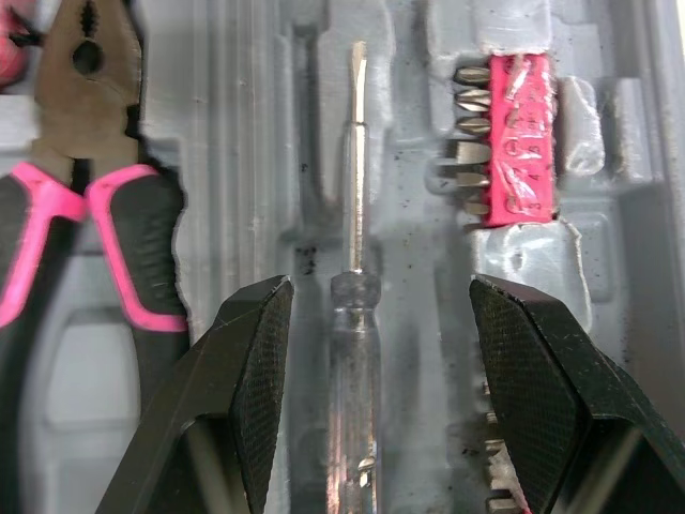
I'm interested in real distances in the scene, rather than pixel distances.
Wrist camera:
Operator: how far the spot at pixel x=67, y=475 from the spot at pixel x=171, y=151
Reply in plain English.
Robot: The Euclidean distance from the spot at pixel x=67, y=475 to the spot at pixel x=171, y=151 measures 88 mm.
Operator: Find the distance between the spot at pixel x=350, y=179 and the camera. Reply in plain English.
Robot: Measured from the camera, the spot at pixel x=350, y=179 is 112 mm away.
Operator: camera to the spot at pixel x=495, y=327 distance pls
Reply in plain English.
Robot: The z-distance from the camera to the spot at pixel x=495, y=327 is 100 mm.
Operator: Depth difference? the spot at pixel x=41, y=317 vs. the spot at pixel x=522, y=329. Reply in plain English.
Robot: In this image, the spot at pixel x=41, y=317 is behind the spot at pixel x=522, y=329 by roughly 29 mm.
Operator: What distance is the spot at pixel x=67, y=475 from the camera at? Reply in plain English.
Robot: The z-distance from the camera to the spot at pixel x=67, y=475 is 106 mm.
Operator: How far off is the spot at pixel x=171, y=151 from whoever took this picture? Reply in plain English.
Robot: Seen from the camera, the spot at pixel x=171, y=151 lies at a depth of 111 mm.
